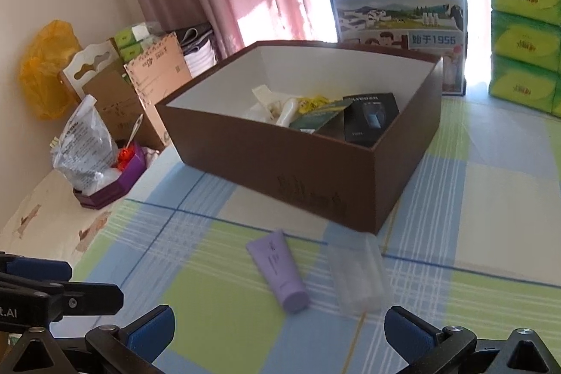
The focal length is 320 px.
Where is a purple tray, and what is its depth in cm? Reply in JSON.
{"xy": [108, 188], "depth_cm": 97.3}
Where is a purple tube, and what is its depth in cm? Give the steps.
Pixel: (278, 271)
Edges: (265, 281), (297, 267)
Span in pixels = √((297 - 265)² + (281 - 267)²) = 35 px
Physical span ≈ 3.5 cm
Depth = focal length × physical span / span in pixels = 320 × 3.5 / 35 = 32.0 cm
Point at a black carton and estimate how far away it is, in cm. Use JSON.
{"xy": [371, 114], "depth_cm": 40.3}
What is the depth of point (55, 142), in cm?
92.3
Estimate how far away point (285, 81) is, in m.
0.560
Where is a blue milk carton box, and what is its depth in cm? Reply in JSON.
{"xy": [396, 7], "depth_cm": 38.0}
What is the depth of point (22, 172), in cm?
122.7
